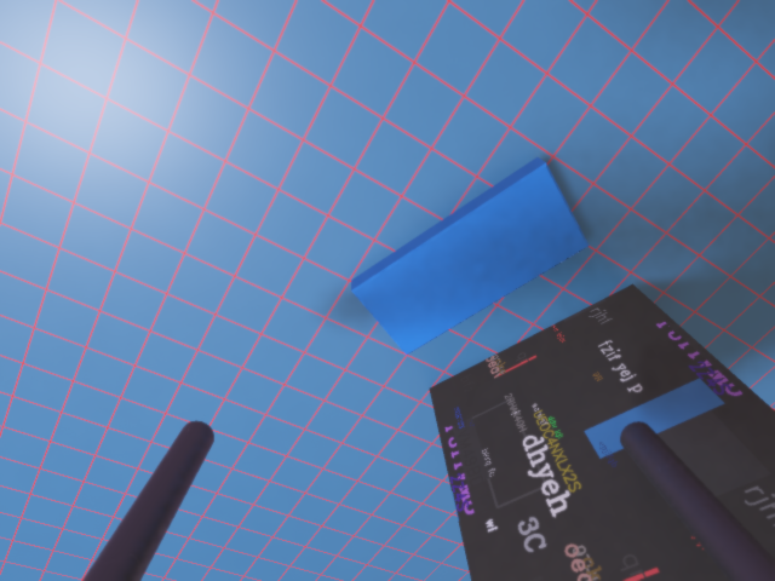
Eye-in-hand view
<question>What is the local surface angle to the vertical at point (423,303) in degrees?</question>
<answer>90</answer>
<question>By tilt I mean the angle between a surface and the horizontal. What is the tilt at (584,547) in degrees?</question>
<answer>90</answer>
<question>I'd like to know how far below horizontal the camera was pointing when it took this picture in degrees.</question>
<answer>61</answer>
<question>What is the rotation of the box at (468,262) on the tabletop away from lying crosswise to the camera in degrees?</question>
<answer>35</answer>
